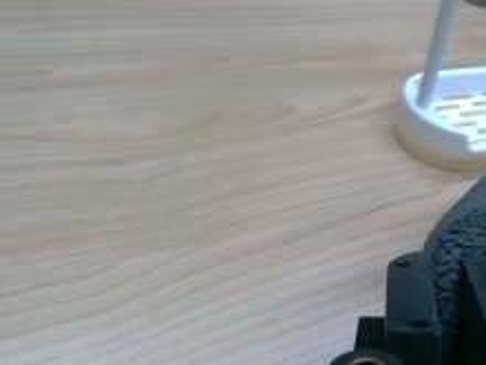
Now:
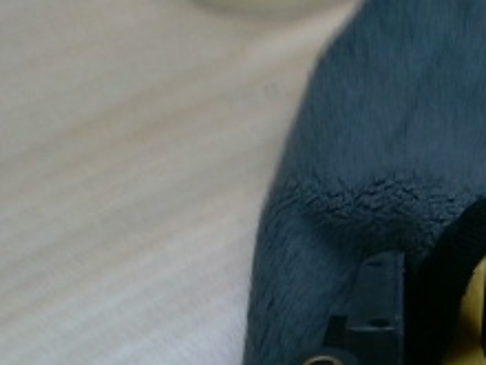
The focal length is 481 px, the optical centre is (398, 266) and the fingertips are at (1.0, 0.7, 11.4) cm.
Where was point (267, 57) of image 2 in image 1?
[454, 196]
